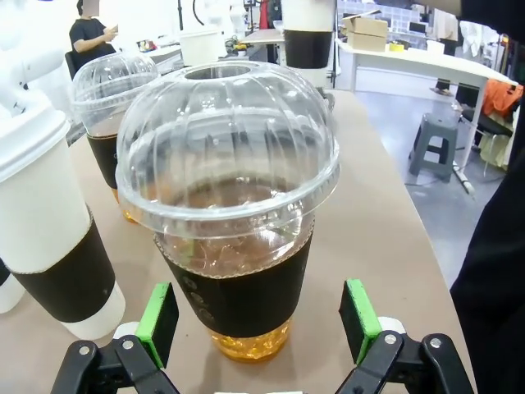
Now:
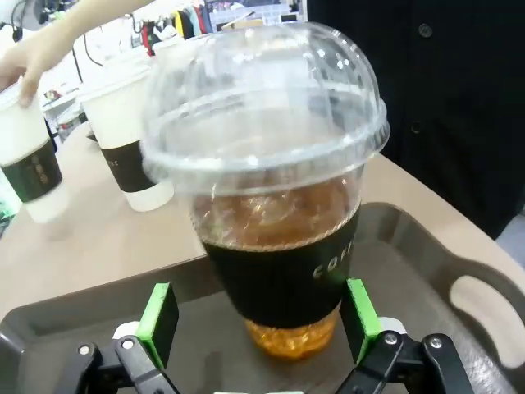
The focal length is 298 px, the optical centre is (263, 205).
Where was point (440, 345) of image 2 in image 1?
on the gripper
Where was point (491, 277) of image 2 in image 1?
out of view
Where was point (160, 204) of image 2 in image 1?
[90, 337]
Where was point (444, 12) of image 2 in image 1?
out of view
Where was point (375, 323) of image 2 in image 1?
on the gripper
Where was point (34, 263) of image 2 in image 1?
out of view
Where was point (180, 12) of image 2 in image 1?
out of view
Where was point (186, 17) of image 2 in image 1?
out of view
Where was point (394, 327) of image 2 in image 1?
on the gripper
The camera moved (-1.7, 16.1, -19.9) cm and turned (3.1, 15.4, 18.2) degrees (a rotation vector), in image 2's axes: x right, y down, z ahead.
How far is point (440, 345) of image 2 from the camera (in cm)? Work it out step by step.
Match in image 1: it moves with the camera, so can't triangulate
Depth ≈ 8.0 cm
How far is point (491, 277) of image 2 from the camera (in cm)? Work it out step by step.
Match in image 1: out of view, so can't triangulate
Depth ≈ 15.8 cm
